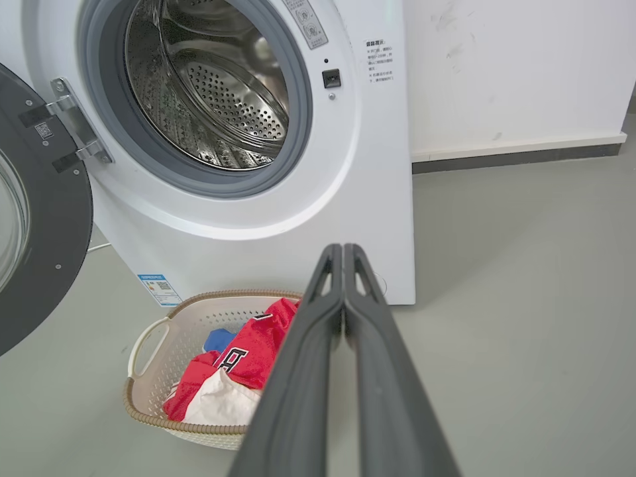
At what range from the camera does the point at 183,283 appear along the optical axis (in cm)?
73.9

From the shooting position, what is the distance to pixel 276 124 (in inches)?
34.20

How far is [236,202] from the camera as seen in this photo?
58.4 centimetres

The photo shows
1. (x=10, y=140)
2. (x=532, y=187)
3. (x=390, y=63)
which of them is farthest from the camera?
(x=532, y=187)

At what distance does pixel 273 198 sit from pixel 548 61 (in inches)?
34.08

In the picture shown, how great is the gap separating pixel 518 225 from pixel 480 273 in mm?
210

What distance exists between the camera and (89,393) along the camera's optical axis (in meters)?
0.710

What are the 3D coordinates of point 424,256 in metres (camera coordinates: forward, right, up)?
(0.810, 0.266, -0.043)

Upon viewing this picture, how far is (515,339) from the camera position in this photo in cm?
59.4

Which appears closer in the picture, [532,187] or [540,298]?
[540,298]

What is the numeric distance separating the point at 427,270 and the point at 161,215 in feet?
1.931

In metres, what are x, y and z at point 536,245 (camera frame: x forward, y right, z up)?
(0.757, 0.527, -0.016)

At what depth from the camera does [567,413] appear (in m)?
0.482

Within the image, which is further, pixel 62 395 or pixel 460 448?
pixel 62 395

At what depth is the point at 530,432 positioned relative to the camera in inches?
18.75

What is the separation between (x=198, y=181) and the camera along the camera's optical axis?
0.580 meters

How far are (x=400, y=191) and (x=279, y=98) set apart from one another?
0.470 m

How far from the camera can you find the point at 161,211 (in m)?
0.626

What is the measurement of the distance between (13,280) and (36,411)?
16.25 inches

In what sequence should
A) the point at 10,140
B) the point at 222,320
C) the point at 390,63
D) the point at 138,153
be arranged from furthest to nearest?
the point at 222,320, the point at 138,153, the point at 10,140, the point at 390,63

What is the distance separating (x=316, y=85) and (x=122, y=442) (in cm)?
70.2

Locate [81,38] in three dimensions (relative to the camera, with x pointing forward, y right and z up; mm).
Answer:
(456, -328, 278)

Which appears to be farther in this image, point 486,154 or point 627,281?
point 486,154
